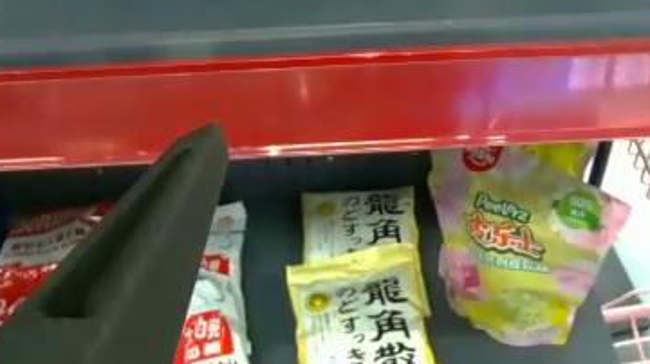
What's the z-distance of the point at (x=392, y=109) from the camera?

232mm

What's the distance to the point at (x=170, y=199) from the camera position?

103mm

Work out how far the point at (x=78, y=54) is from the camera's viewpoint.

238mm

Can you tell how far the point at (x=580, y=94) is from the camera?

228mm

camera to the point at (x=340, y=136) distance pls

237mm

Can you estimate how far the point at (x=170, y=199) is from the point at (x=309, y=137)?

138mm

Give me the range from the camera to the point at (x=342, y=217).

610mm

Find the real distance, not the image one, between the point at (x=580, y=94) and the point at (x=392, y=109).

77mm

